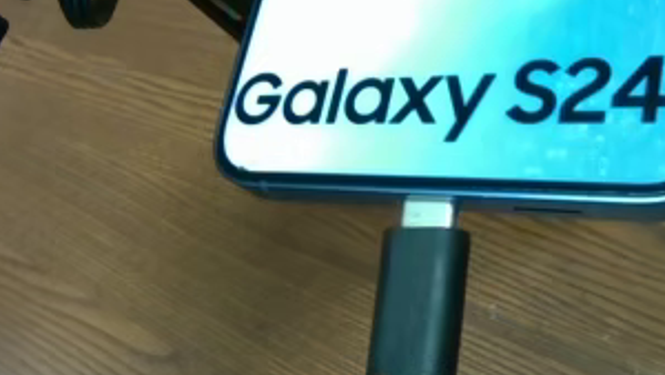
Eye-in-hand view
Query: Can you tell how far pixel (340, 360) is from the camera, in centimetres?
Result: 37.2 centimetres, roughly.
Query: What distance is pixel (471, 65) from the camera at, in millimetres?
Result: Roughly 96 millimetres.
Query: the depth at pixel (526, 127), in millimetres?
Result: Its depth is about 88 millimetres.
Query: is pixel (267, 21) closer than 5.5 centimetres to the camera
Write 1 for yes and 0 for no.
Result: 0
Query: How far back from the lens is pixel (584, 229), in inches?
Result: 12.9 inches, roughly.
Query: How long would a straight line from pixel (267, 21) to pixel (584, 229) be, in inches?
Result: Estimated: 9.9 inches.
